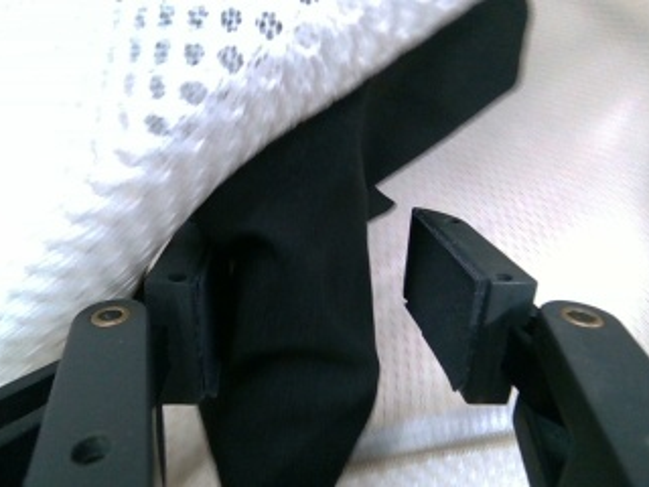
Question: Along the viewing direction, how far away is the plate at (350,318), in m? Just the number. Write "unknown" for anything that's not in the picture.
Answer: unknown

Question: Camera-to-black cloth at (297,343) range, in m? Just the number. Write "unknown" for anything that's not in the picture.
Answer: 0.086

